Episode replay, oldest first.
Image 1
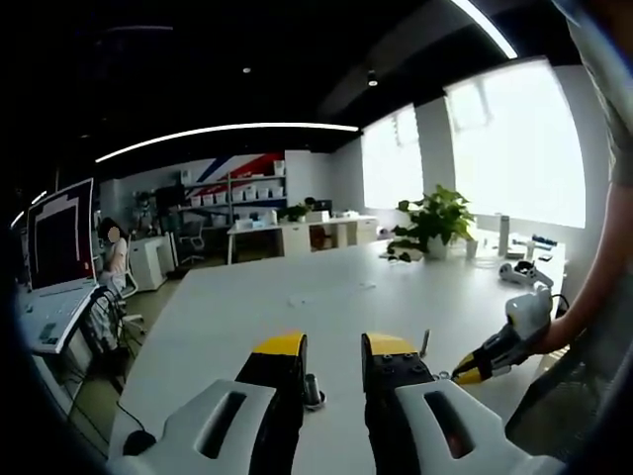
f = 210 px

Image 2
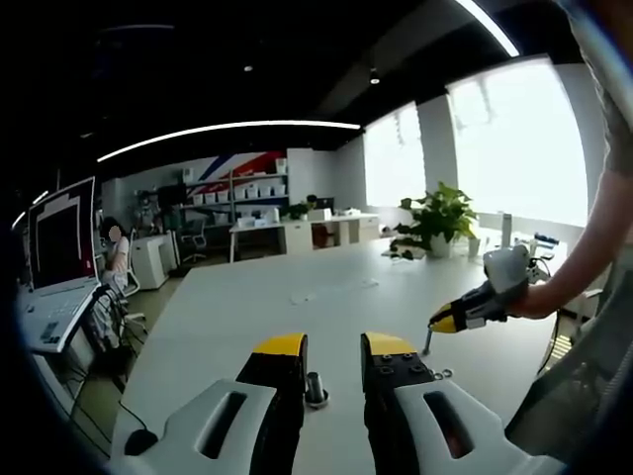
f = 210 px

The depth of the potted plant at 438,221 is 2.7 feet.
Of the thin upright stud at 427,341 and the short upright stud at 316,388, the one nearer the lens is the short upright stud.
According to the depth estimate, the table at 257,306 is 1.8 feet from the camera.
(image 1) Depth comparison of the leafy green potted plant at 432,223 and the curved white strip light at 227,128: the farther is the curved white strip light.
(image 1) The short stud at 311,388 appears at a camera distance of 0.8 feet.
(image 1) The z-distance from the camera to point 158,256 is 8.6 feet.
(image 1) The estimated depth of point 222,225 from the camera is 14.7 feet.
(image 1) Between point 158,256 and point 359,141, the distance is 15.1 feet.
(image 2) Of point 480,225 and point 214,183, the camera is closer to point 480,225.
